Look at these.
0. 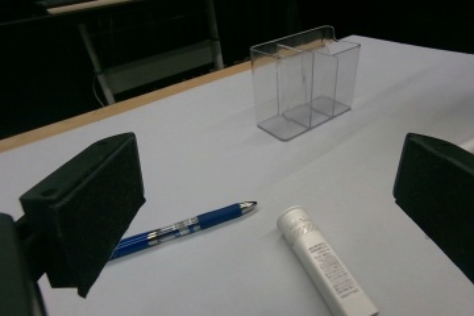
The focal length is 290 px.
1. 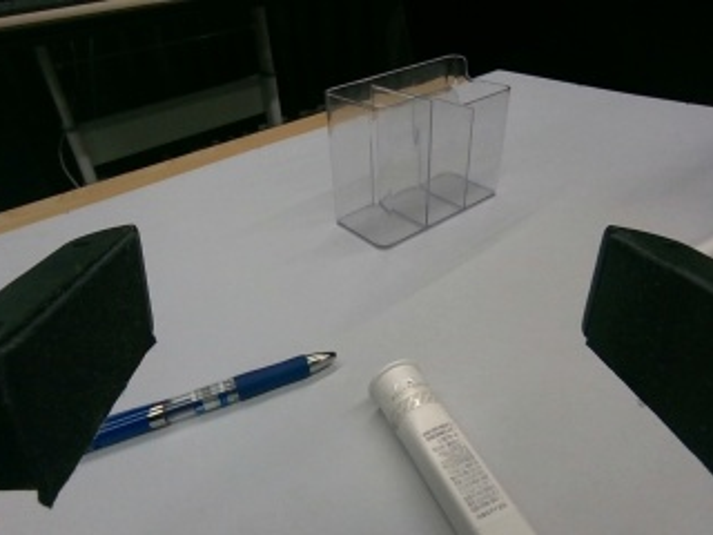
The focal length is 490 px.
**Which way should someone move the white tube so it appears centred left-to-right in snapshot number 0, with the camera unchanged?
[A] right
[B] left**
B

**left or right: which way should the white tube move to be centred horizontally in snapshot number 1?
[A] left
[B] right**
A

